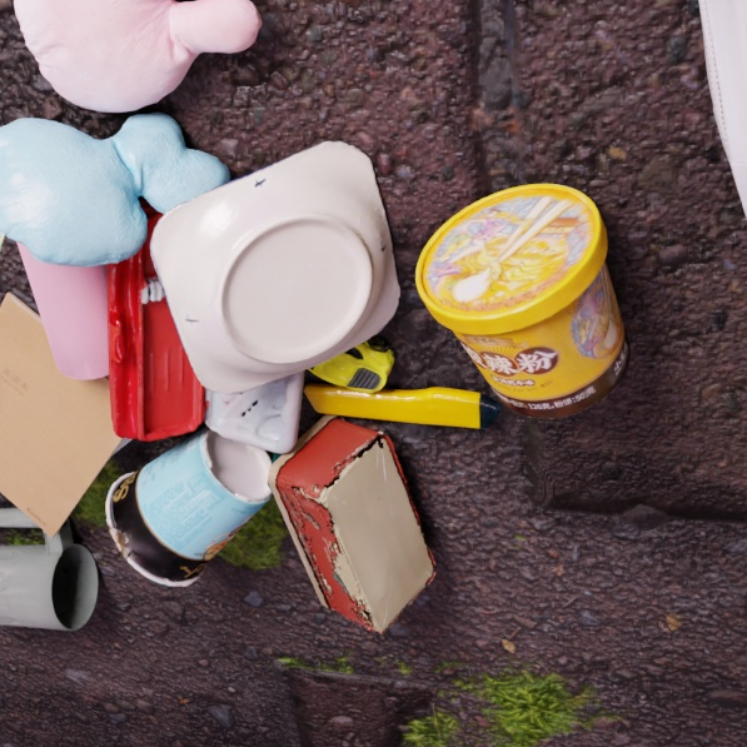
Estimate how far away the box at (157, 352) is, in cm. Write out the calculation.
Edges: (146, 242), (146, 441)
Real size: about 14.9 cm
Size in pixels = 441 - 242 = 199 px
Focal length: about 1150 px
Depth = focal length * real size / size in pixels = 1150 * 14.9 / 199 = 86.1 cm
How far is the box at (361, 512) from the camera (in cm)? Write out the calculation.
Edges: (313, 426), (396, 618)
Real size: about 16.8 cm
Size in pixels = sqrt((396 - 313)^2 + (618 - 426)^2) = 209 px
Depth = focal length * real size / size in pixels = 1150 * 16.8 / 209 = 92.4 cm
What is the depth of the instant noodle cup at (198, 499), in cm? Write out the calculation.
Edges: (255, 447), (139, 573)
Real size: about 14.5 cm
Size in pixels = sqrt((255 - 139)^2 + (573 - 447)^2) = 171 px
Depth = focal length * real size / size in pixels = 1150 * 14.5 / 171 = 97.5 cm
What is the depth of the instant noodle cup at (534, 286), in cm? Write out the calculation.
Edges: (530, 183), (530, 416)
Real size: about 15.0 cm
Size in pixels = 416 - 183 = 233 px
Depth = focal length * real size / size in pixels = 1150 * 15.0 / 233 = 74.0 cm
